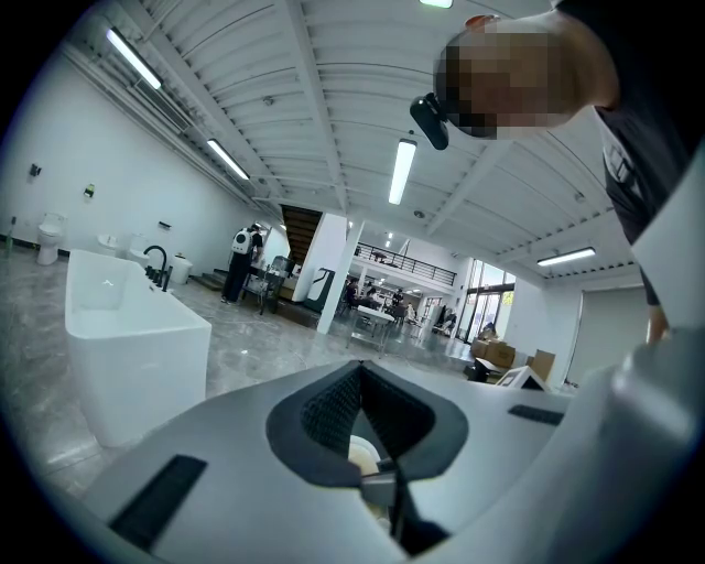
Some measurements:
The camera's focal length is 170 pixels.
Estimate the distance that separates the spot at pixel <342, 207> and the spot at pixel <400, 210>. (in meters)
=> ~1.25 m
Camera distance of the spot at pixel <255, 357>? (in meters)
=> ~1.56 m
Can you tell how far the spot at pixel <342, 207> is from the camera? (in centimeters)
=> ~345 cm
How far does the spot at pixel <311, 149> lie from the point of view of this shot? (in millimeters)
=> ~2157 mm
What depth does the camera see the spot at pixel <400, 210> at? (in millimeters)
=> ~3256 mm
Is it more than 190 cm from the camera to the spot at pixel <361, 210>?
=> Yes
